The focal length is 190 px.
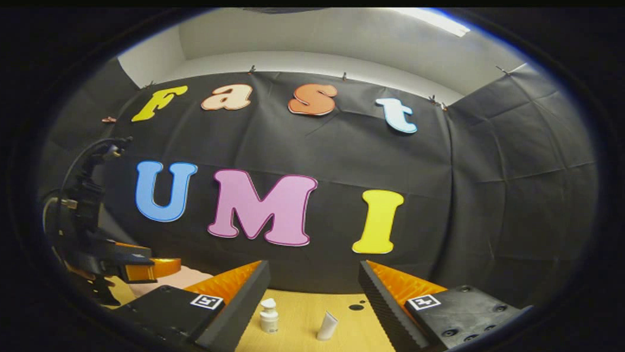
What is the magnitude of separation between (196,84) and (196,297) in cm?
106.9

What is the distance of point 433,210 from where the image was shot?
2.358 ft

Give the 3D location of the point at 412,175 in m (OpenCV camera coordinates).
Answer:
(0.437, -0.013, 0.743)

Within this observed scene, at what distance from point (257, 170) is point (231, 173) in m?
0.105

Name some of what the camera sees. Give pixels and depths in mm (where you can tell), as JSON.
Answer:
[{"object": "suitcase", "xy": [175, 278]}, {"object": "white pump bottle", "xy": [269, 317], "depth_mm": 318}, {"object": "table", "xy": [296, 346]}, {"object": "white tube", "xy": [326, 325], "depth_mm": 333}]

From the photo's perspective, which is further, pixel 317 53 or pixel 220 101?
pixel 317 53

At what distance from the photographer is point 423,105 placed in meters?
0.891

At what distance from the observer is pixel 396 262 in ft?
2.151

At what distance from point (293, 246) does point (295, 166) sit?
0.334m

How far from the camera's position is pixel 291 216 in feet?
2.141

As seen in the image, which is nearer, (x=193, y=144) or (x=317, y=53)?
(x=193, y=144)

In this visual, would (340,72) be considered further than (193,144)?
Yes

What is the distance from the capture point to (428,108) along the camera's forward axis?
35.02 inches

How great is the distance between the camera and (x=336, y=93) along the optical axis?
82.7 centimetres

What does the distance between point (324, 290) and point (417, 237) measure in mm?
472

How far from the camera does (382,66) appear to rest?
5.527 ft

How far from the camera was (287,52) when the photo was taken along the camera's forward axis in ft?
5.146

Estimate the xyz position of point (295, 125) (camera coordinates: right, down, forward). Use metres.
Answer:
(-0.068, -0.238, 0.750)
